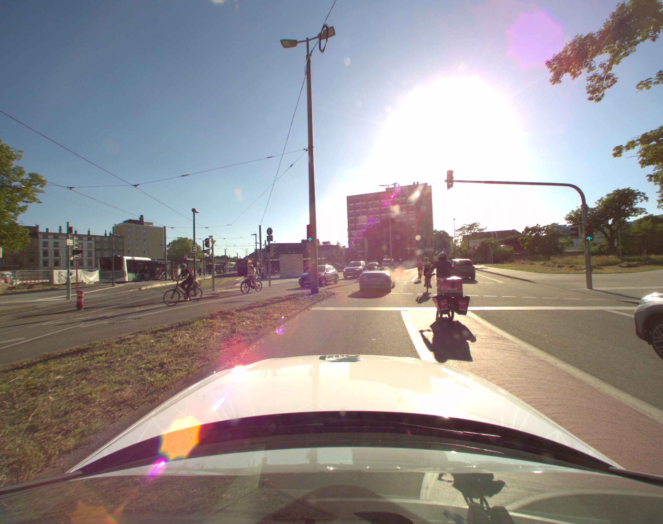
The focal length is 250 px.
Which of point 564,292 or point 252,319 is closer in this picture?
point 252,319

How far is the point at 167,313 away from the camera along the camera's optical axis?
27.8ft

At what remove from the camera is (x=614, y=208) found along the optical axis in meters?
37.5

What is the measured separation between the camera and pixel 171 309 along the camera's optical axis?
9.44m

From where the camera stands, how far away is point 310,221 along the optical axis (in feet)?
37.8

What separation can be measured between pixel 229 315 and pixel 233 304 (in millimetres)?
3565

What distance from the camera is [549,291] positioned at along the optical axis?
11989 millimetres

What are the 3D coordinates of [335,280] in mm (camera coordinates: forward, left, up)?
(18743, 70, -1456)

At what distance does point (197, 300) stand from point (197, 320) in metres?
6.16

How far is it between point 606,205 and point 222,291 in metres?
54.3

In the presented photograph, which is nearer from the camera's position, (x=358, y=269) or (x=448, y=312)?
(x=448, y=312)

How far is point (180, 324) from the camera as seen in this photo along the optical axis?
236 inches

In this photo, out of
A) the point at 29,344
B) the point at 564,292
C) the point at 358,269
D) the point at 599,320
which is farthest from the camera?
the point at 358,269

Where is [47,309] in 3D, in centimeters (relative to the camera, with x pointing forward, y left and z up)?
(1119, 1301, -217)

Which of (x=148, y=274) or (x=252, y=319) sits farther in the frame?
(x=148, y=274)

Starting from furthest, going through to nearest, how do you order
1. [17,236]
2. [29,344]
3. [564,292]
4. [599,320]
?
1. [17,236]
2. [564,292]
3. [599,320]
4. [29,344]

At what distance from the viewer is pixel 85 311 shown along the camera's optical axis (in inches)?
400

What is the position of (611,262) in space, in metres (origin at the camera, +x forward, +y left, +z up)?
(29.59, -32.84, -0.28)

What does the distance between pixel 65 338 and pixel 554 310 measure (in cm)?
1299

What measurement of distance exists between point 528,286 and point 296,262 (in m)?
22.1

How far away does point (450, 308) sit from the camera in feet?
20.3

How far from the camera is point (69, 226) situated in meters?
14.9

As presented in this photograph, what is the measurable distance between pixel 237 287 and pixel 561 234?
294ft
